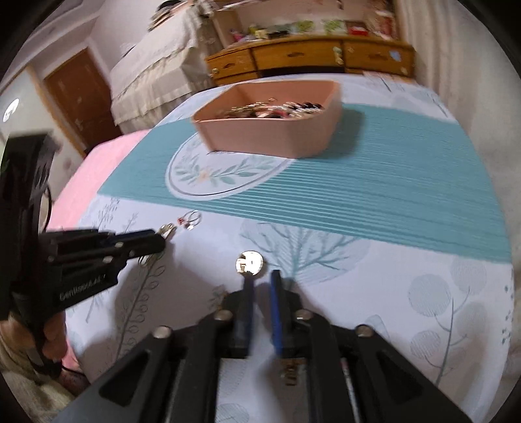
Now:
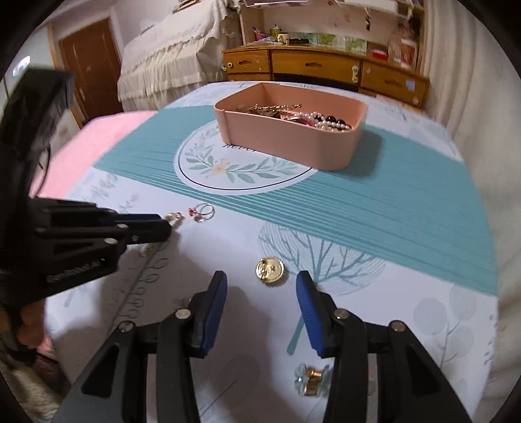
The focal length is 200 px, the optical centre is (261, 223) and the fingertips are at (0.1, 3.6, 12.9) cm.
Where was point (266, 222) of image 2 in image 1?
[246, 219]
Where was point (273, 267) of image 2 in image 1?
[253, 260]
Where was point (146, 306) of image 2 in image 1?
[149, 310]
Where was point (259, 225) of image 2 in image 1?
[239, 223]
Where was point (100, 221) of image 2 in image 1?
[100, 243]
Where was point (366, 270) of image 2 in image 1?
[349, 253]
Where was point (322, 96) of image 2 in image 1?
[296, 85]
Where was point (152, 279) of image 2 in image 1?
[153, 285]
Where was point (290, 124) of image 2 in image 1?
[262, 121]
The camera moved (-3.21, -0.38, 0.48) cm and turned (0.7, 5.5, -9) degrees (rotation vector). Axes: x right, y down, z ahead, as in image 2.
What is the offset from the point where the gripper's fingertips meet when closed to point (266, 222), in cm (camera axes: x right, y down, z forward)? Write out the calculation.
In image 1: (246, 219)
Lens distortion: small
With the camera's turn undone = (246, 219) rotated by (-0.7, -5.5, 9) degrees = (227, 218)
Parallax in x = 227 − 266 = -39 px
Pixels from centre = 227 − 261 = -34 px
Depth = (focal length × move right − pixels from centre × move ahead) ÷ parallax = (200 × (-3.21) − (-34) × 0.48) ÷ (-39) = (-642 − (-16.32)) ÷ (-39) = -625.68 ÷ (-39) = 16.0 cm
Right of the camera = (x − centre x) × depth ÷ focal length = (266 − 261) × 16.0 ÷ 200 = 0.4 cm
Down from the camera = (y − centre y) × depth ÷ focal length = (222 − 223) × 16.0 ÷ 200 = -0.1 cm
Offset = (right, down, depth) − fingertips = (0.4, -0.1, 16.0) − (0.1, 3.6, 12.9) = (0.3, -3.7, 3.1) cm
Would closing now pinch that exact spot? no
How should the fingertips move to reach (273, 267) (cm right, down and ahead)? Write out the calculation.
In image 1: (253, 260)
Lens distortion: small
With the camera's turn undone = (253, 260) rotated by (-0.7, -5.5, 9) degrees = (228, 260)
Parallax in x = 228 − 273 = -45 px
Pixels from centre = 228 − 261 = -33 px
Depth = (focal length × move right − pixels from centre × move ahead) ÷ parallax = (200 × (-3.21) − (-33) × 0.48) ÷ (-45) = (-642 − (-15.84)) ÷ (-45) = -626.16 ÷ (-45) = 13.9 cm
Right of the camera = (x − centre x) × depth ÷ focal length = (273 − 261) × 13.9 ÷ 200 = 0.8 cm
Down from the camera = (y − centre y) × depth ÷ focal length = (267 − 223) × 13.9 ÷ 200 = 3.1 cm
Offset = (right, down, depth) − fingertips = (0.8, 3.1, 13.9) − (0.1, 3.6, 12.9) = (0.7, -0.5, 1.0) cm
Would closing now pinch that exact spot? maybe
